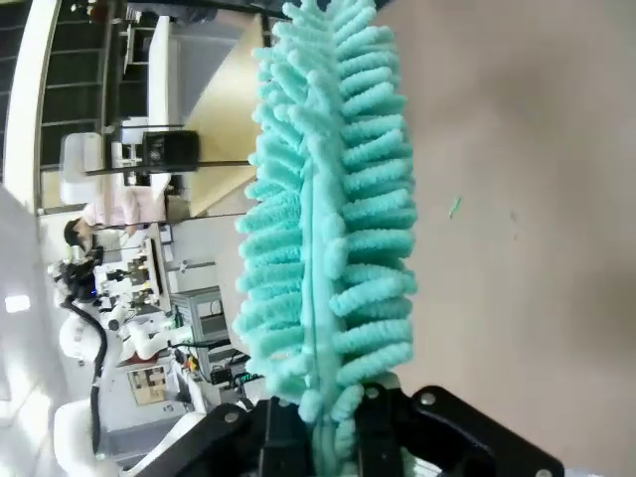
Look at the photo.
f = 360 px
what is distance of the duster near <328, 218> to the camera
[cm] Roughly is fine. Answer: 12 cm
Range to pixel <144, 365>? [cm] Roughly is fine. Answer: 266 cm
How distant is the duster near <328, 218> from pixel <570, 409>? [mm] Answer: 347 mm
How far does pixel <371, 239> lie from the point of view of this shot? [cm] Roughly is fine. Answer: 12 cm
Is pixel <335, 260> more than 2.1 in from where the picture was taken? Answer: yep
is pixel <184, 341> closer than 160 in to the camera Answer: yep
